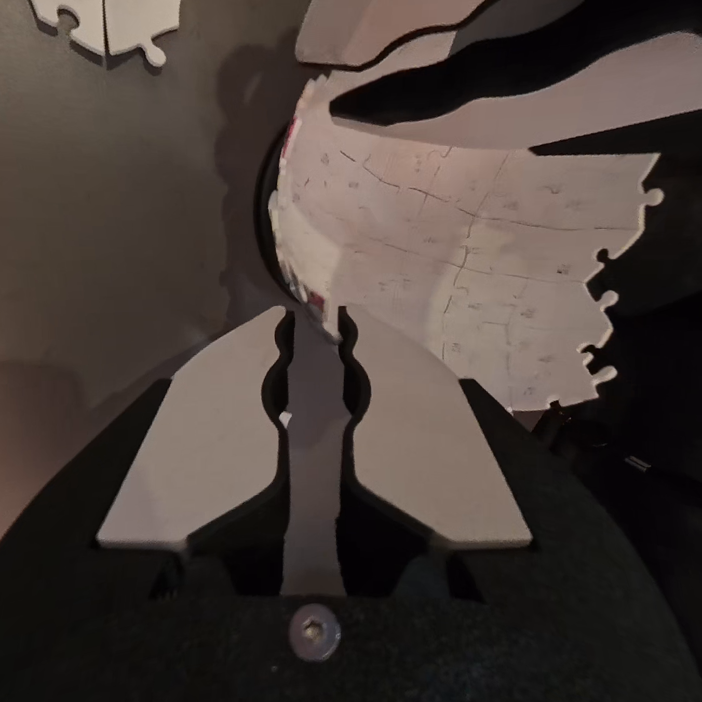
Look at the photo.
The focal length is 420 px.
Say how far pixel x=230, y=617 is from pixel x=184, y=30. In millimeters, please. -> approx 163 millimeters
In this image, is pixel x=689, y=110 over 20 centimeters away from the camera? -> No
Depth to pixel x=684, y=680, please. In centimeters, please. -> I'd estimate 5.3 centimeters.
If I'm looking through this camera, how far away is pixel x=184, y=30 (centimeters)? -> Approximately 13.0 centimeters.
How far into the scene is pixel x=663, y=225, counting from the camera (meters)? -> It's 0.298 meters away.
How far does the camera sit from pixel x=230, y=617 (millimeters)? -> Approximately 50 millimeters.
